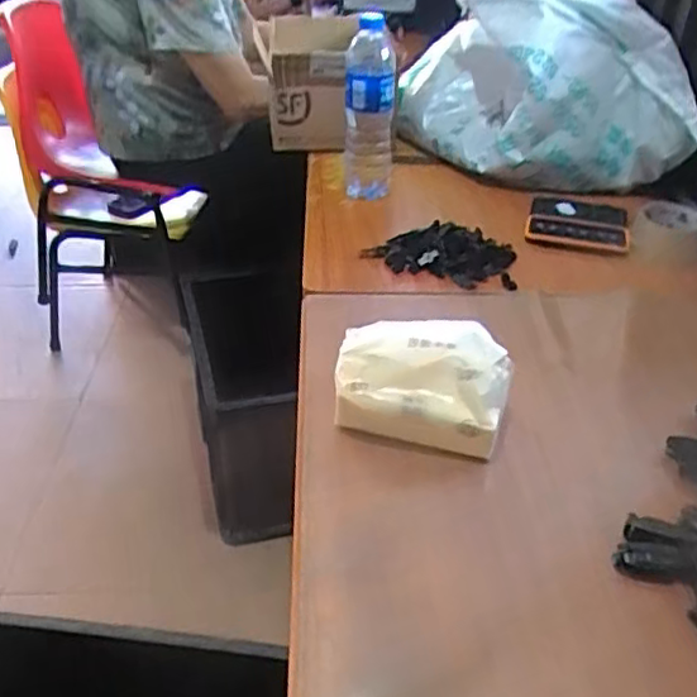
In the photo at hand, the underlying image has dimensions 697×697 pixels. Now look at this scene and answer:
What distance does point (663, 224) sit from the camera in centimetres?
100.2

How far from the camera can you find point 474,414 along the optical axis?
23.56 inches

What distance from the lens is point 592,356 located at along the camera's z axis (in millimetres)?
752

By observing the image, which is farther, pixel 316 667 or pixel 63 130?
pixel 63 130

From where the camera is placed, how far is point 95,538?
1.472 meters

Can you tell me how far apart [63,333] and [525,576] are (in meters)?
1.698

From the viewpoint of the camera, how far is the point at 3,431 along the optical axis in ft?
5.391

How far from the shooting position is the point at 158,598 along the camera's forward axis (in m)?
1.313

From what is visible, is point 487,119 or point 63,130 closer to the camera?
point 487,119

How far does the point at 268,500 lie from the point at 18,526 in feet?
1.983

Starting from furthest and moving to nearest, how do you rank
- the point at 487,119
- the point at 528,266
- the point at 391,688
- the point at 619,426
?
the point at 487,119 > the point at 528,266 > the point at 619,426 > the point at 391,688

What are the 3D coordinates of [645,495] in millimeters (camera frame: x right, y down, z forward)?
(236, 117, 584)

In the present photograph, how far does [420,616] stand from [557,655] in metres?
0.089

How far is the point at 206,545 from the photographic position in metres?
1.344

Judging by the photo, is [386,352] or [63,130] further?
[63,130]

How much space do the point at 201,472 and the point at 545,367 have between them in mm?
907

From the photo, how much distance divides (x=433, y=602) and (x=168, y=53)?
127.2cm

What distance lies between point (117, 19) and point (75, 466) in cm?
87.1

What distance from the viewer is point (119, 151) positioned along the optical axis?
150.9 centimetres

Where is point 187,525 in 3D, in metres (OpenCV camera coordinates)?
(-0.300, 0.331, 1.379)

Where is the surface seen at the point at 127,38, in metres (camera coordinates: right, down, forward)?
(-0.421, -0.589, 1.426)

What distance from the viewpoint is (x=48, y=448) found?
1565mm

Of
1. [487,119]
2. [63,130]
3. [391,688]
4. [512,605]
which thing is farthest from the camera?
[63,130]
